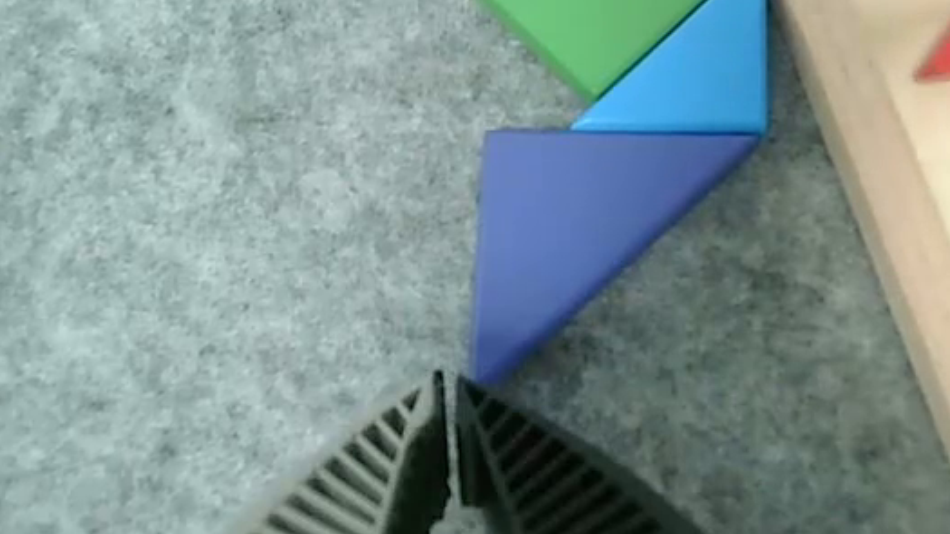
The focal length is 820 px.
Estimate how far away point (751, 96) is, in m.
0.140
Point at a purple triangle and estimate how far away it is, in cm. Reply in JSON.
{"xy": [574, 203], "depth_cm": 14.0}
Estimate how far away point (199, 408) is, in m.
0.149
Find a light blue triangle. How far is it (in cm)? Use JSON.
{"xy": [704, 80], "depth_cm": 14.2}
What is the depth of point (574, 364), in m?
0.142
